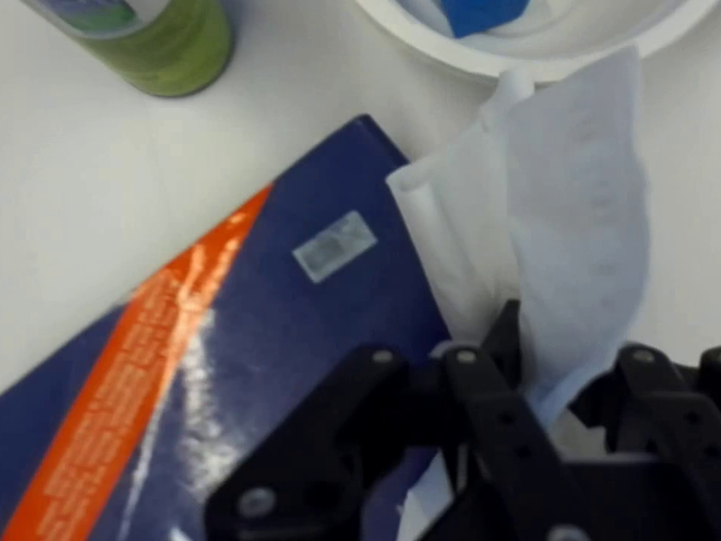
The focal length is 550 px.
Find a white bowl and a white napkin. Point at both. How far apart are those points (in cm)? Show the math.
White bowl: pixel (551, 43), depth ~ 22.8 cm
White napkin: pixel (521, 204), depth ~ 14.2 cm
Difference across the image ~ 8.1 cm
Depth difference = 22.8 - 14.2 = 8.6 cm
Distance = sqrt(difference across the image**2 + depth difference**2) = sqrt(8.1**2 + 8.6**2) = 11.8 cm
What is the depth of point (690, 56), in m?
0.24
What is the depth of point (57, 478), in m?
0.18
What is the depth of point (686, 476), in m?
0.08
